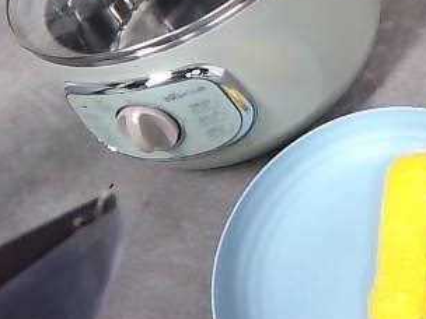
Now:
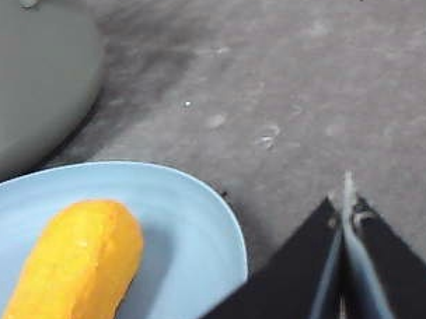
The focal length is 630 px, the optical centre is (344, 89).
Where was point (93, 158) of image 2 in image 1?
[385, 90]
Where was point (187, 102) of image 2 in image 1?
out of view
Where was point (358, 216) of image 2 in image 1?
on the gripper
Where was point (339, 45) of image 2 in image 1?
out of view
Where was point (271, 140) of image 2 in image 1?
out of view
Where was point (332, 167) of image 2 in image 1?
out of view
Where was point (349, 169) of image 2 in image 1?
out of view
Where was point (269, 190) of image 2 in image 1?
out of view
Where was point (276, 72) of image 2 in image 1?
out of view
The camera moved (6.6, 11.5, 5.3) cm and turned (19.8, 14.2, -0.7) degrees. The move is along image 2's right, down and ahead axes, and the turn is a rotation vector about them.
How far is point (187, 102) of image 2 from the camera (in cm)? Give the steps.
Match in image 1: out of view, so can't triangulate
Depth by eye: about 42.5 cm
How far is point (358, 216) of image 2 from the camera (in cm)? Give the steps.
Match in image 1: it moves with the camera, so can't triangulate
Depth by eye: about 11.6 cm
